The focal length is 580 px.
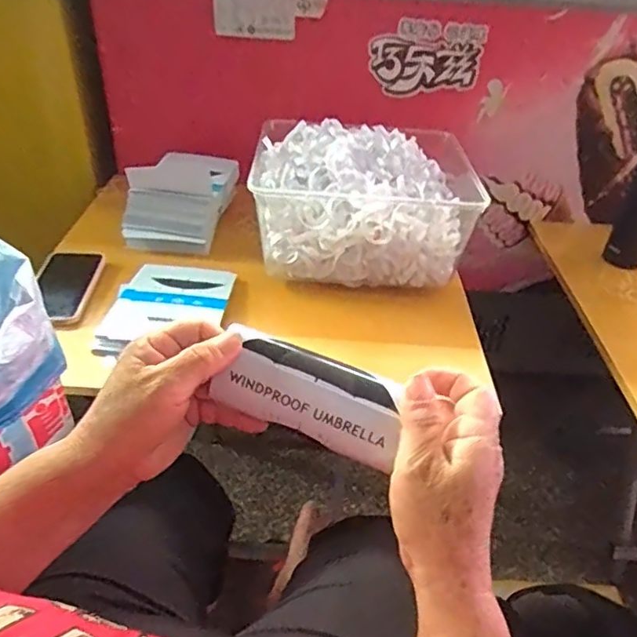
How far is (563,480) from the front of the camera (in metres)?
1.250

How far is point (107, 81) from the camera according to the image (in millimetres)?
1146

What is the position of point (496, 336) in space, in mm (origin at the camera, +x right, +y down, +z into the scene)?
(436, 51, 1432)

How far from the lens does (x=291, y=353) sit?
1.115 feet

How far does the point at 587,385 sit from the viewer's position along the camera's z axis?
1.310 m

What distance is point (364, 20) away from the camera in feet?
3.349

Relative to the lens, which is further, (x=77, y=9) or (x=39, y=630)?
(x=77, y=9)

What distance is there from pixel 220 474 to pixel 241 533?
15.7 cm

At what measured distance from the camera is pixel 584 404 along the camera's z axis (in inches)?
51.06

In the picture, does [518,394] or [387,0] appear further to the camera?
[518,394]

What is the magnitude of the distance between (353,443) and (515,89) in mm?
938

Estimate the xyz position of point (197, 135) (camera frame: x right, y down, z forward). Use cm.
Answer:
(-23.3, -34.2, 118.2)

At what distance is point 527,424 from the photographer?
1349mm

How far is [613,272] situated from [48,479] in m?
0.997

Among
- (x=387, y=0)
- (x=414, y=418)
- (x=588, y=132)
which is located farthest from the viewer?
(x=588, y=132)

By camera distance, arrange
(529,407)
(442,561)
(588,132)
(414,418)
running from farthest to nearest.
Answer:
1. (529,407)
2. (588,132)
3. (414,418)
4. (442,561)

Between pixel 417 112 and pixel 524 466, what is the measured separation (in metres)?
0.789

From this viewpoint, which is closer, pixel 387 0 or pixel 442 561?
pixel 442 561

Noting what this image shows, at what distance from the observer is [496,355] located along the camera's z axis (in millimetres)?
1436

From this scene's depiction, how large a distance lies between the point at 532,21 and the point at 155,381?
977mm

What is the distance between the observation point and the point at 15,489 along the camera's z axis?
0.311 m

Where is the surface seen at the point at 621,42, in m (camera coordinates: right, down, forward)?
(0.502, -0.446, 1.036)

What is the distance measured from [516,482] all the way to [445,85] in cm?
82.8
